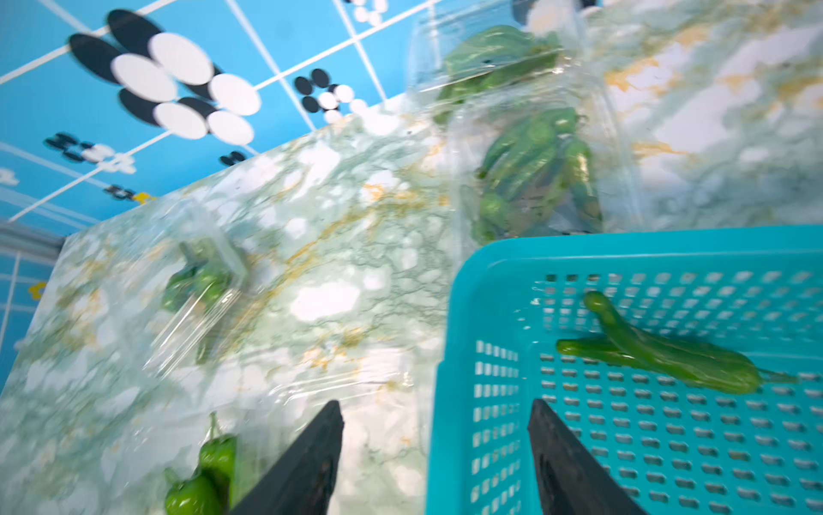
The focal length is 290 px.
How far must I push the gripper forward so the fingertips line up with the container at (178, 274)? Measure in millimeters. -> Around 193 millimeters to go.
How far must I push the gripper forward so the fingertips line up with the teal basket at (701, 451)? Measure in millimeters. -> Around 46 millimeters to go.
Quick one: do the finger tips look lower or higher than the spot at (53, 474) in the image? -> The finger tips are higher in the image.
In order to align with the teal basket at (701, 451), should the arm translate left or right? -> Going by the photo, right.
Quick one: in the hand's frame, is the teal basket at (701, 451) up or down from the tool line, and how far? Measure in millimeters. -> It's 95 millimeters down.
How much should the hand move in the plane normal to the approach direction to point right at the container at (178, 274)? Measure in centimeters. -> Move the gripper 26.1 centimeters left and 6.5 centimeters down.
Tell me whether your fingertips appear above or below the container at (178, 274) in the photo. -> The fingertips appear below the container at (178, 274) in the photo.
